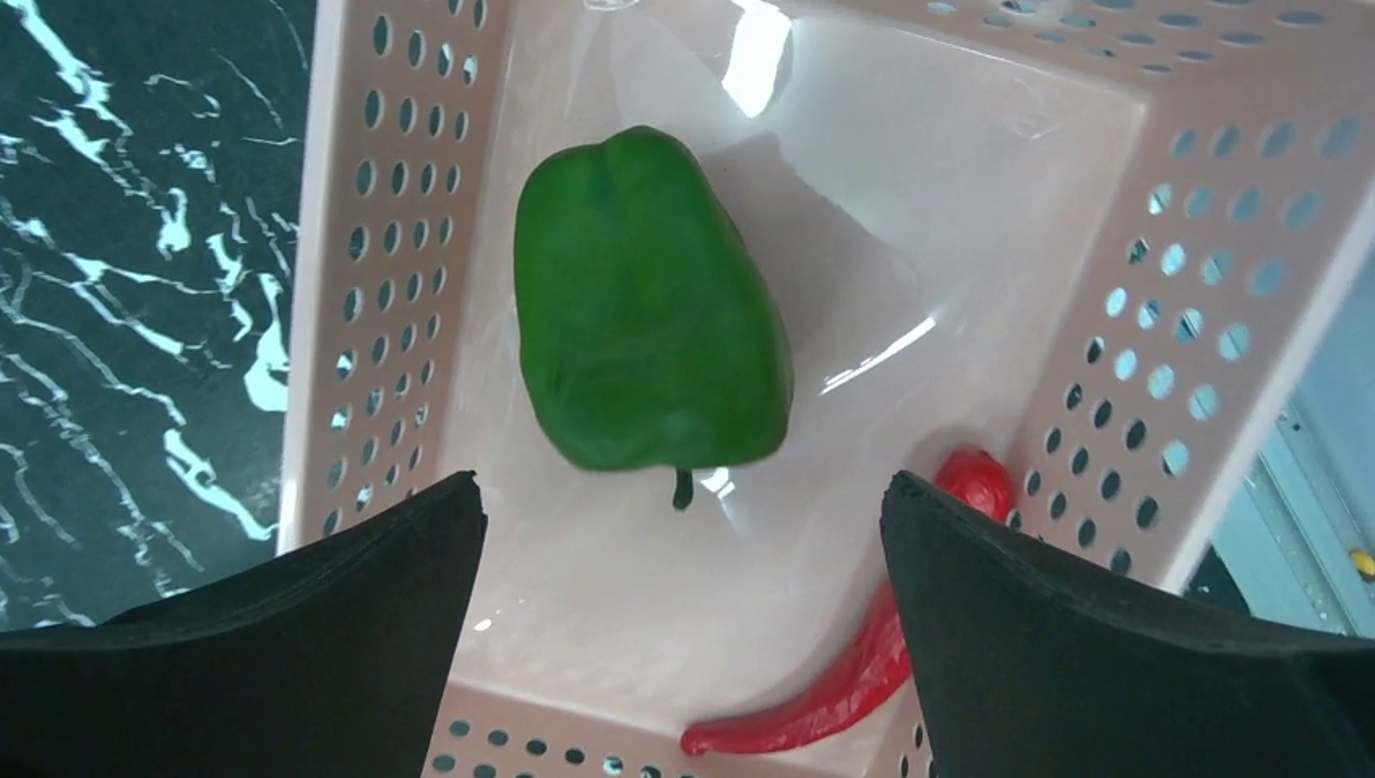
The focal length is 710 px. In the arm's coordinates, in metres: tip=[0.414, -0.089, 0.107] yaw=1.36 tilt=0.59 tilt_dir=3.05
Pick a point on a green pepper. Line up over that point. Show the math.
Green pepper: pixel (655, 357)
Going straight down, the gripper lands at: (686, 450)
Offset right in the image: about -0.008 m
Offset up in the image: about 0.023 m
Image right, in the arm's axes = (cos(yaw), sin(yaw)) = (cos(1.36), sin(1.36)) = (0.209, 0.978)
Image up, in the arm's axes = (-sin(yaw), cos(yaw)) = (-0.978, 0.209)
Move = offset right * image right + offset up * image up = -0.008 * (0.209, 0.978) + 0.023 * (-0.978, 0.209) = (-0.024, -0.003) m
Goal = tip + move = (0.414, -0.089) + (-0.024, -0.003) = (0.390, -0.092) m
Distance to move = sqrt((-0.024)^2 + (-0.003)^2) = 0.024 m
Lined up already (within 0.02 m)? 0.024 >= 0.02, so no
